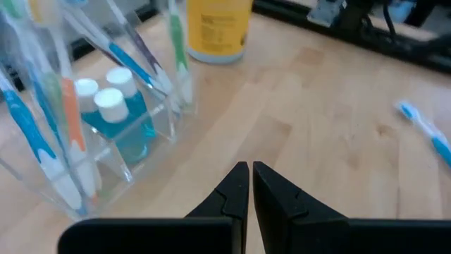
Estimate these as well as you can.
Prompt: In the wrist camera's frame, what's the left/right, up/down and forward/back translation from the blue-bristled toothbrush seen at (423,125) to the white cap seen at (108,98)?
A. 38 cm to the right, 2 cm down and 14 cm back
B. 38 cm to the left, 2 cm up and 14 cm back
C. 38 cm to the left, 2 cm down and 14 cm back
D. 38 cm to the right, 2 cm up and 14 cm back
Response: B

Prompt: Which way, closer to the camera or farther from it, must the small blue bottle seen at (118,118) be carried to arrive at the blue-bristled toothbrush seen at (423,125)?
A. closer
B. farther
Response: B

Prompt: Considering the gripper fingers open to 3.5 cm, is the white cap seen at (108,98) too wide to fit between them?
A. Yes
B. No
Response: B

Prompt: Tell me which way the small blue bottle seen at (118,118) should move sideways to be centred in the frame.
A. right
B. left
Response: A

